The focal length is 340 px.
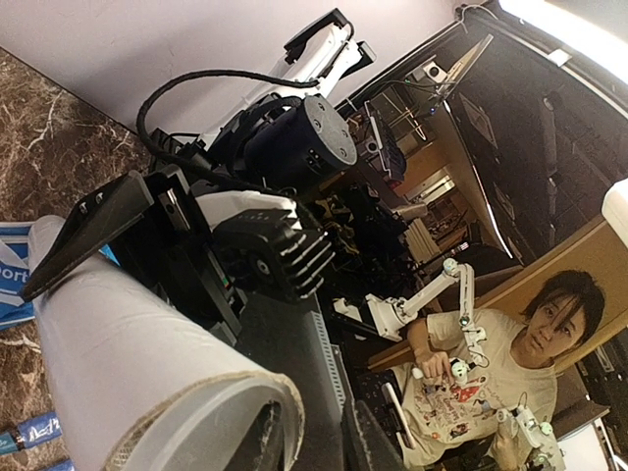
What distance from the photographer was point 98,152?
0.51m

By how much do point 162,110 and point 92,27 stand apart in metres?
0.25

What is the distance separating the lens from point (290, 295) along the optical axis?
13.7 cm

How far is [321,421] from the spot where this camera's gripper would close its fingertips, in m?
0.58

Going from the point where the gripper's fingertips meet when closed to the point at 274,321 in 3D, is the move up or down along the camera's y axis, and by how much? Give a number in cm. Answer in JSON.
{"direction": "down", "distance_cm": 11.6}

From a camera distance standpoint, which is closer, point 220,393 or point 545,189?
point 220,393

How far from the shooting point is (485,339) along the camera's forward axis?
2.796 ft

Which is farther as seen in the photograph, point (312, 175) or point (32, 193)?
point (32, 193)

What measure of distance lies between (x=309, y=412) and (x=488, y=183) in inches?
214.46

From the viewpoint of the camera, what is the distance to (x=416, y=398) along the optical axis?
2.976 feet

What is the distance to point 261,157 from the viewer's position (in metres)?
0.23

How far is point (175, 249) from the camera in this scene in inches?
6.99

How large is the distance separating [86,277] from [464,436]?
103.6 cm

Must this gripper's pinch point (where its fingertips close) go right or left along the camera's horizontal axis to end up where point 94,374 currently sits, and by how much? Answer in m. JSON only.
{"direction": "left", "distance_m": 0.062}

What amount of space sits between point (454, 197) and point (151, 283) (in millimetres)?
5452

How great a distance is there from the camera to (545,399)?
2.301 feet

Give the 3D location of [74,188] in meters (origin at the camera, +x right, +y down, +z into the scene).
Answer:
(-0.350, -0.073, 0.424)

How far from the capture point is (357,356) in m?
0.87

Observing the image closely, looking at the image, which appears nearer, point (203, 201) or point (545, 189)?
point (203, 201)

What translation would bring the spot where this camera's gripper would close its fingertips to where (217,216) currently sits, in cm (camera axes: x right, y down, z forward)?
(-5.1, -6.5, 8.9)

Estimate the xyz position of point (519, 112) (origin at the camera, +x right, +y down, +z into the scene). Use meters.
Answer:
(2.543, -1.481, 3.266)

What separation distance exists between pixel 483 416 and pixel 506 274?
1792 mm

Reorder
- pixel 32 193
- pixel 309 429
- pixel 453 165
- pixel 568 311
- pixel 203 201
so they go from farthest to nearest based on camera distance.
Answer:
pixel 453 165 > pixel 568 311 > pixel 309 429 > pixel 32 193 > pixel 203 201

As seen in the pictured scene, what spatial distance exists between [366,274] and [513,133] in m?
2.66

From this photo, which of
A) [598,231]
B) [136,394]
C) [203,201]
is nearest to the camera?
[136,394]

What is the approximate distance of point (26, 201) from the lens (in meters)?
0.34

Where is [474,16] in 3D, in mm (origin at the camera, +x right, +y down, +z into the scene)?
(375, -491, 573)
